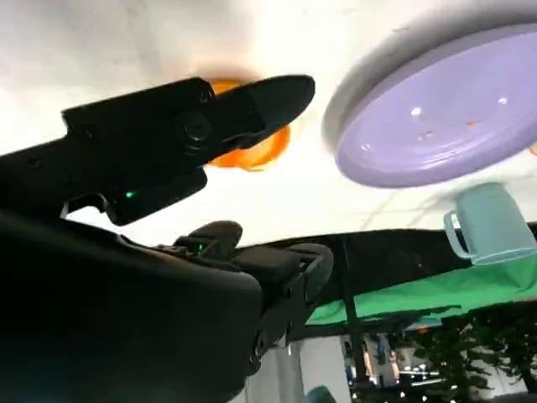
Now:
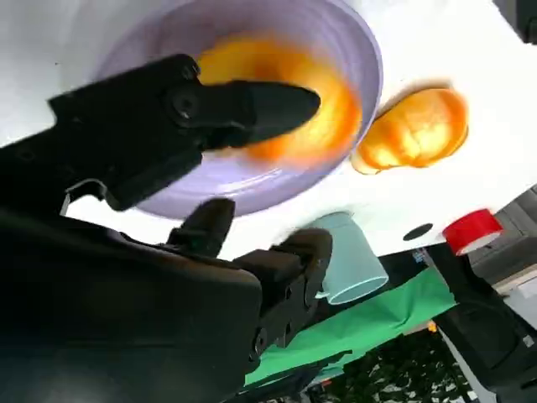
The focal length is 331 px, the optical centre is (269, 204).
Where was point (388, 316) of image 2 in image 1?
[509, 282]
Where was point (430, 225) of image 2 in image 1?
out of view
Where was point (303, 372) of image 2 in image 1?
[404, 316]
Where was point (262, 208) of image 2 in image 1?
[436, 180]
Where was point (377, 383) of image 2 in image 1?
[466, 341]
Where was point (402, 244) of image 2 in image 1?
out of view
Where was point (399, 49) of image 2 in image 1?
out of view
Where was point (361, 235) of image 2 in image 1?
[514, 207]
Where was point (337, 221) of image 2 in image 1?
[489, 192]
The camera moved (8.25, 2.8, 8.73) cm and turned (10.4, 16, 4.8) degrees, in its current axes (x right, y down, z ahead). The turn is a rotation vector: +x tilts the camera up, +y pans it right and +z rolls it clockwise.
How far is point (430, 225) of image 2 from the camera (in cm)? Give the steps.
Match in image 1: out of view, so can't triangulate
Estimated depth ~ 58.6 cm
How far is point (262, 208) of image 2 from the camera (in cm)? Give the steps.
Match in image 1: (436, 180)
Lens distortion: small
With the camera's turn undone = (436, 180) rotated by (-10.4, -16, -4.8) degrees = (332, 231)
Parallax in x = 332 - 262 = 70 px
Pixels from centre = 332 - 269 = 63 px
Depth = (focal length * move right - pixels from centre * move ahead) / parallax = (331 * 8.25 - 63 * 8.73) / 70 = (2730.75 - 549.99) / 70 = 2180.76 / 70 = 31.2 cm
